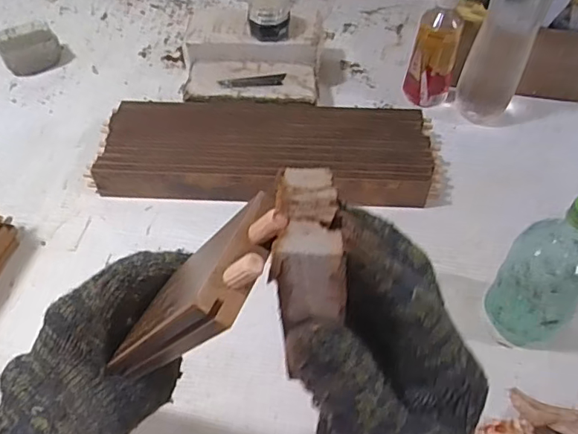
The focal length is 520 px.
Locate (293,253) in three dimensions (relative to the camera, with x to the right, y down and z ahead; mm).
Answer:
(1, 12, 168)

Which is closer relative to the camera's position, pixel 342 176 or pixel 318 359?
pixel 318 359

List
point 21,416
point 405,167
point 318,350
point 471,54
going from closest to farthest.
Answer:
point 318,350, point 21,416, point 405,167, point 471,54

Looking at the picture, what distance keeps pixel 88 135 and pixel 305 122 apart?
13.75 inches

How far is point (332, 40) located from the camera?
1006mm

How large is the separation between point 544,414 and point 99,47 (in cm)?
93.1

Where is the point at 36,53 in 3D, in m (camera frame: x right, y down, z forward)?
(-0.450, -0.291, 0.909)

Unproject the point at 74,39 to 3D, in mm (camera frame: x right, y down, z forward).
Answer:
(-418, -345, 997)

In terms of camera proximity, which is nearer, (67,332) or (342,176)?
(67,332)

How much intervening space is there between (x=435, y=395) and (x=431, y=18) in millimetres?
720

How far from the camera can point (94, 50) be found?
973 millimetres

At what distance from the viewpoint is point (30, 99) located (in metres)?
0.877

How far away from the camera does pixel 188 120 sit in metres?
0.752

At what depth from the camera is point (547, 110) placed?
34.28 inches

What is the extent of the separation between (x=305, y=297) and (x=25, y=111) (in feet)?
2.747

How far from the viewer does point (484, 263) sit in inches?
25.76

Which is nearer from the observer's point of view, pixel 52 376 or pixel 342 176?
pixel 52 376

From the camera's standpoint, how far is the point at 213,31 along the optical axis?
843mm

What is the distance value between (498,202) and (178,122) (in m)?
0.474

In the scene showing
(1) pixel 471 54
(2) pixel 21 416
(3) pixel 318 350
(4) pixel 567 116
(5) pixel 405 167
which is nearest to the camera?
(3) pixel 318 350

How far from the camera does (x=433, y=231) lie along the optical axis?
0.708 metres

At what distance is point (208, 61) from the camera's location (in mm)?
844

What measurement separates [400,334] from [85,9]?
43.42 inches
